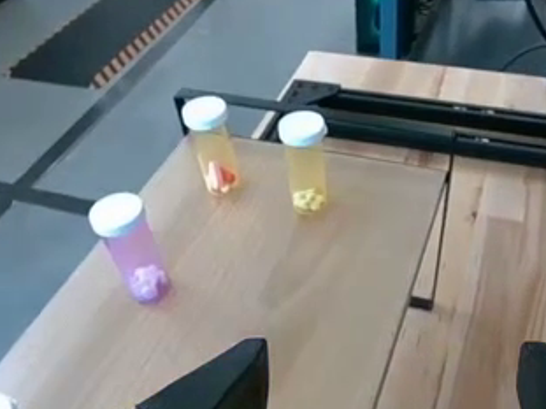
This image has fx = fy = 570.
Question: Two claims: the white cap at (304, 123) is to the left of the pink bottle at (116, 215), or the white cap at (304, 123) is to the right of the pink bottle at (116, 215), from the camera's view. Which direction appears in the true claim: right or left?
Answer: right

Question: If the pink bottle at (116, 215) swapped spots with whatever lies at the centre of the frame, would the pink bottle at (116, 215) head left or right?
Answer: right

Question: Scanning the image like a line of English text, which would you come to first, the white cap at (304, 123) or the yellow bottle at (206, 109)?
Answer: the yellow bottle

